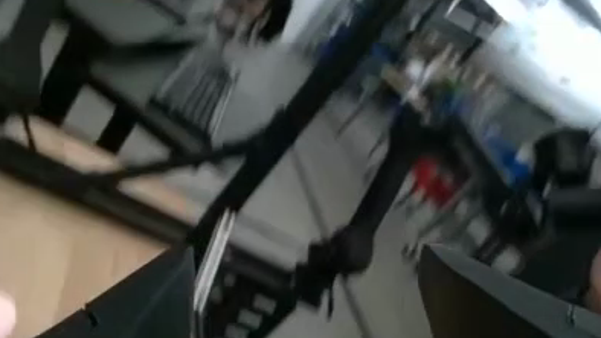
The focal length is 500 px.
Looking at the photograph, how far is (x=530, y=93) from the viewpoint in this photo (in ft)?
12.569

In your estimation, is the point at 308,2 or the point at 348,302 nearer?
the point at 348,302

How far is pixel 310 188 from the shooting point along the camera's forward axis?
3519 mm

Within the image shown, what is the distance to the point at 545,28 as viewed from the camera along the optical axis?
145.34 inches

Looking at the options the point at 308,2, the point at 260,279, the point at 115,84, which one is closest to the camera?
the point at 260,279

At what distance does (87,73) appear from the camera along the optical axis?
96.0 centimetres

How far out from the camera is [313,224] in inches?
123.79

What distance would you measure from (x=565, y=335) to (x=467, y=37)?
412.9 cm

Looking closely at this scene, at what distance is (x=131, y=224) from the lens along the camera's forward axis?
0.736 metres

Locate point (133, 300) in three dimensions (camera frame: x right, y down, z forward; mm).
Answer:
(-26, 21, 75)

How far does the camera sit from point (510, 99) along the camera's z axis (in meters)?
3.876

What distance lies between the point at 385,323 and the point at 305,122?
8.401 feet

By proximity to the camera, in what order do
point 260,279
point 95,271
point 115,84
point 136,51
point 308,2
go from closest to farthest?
point 95,271, point 260,279, point 115,84, point 136,51, point 308,2

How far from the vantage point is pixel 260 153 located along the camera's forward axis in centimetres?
64.5

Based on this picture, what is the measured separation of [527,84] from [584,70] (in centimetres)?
37.6

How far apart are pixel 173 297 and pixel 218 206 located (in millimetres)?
616

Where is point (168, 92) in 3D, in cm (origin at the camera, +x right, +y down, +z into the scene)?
(-28.2, -16.4, 103.6)

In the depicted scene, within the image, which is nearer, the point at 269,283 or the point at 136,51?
the point at 269,283

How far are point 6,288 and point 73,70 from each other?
1.873 feet

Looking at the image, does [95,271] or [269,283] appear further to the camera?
[269,283]

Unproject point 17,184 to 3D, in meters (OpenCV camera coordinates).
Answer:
(-0.387, 0.022, 0.644)

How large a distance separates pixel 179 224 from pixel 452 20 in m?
3.567

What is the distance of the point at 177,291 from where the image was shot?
85 millimetres
